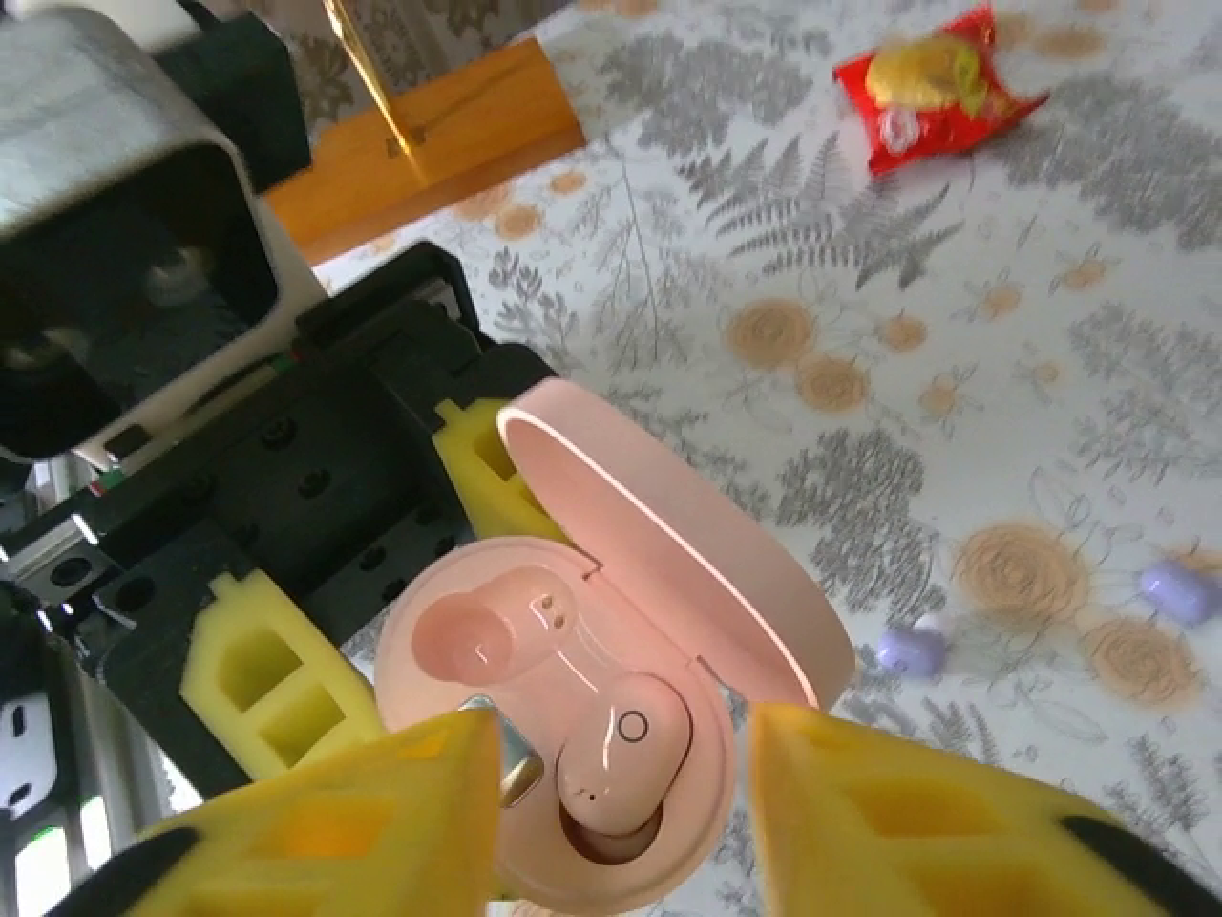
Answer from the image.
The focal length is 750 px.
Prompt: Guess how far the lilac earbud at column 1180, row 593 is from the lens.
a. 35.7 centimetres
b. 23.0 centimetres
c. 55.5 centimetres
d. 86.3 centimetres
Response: b

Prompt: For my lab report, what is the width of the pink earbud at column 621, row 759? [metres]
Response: 0.015 metres.

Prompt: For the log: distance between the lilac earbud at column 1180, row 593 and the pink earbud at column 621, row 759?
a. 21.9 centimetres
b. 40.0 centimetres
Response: a

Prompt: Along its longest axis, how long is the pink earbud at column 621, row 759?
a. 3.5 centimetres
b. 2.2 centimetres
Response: b

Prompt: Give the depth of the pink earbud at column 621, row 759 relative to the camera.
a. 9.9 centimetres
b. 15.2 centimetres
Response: a

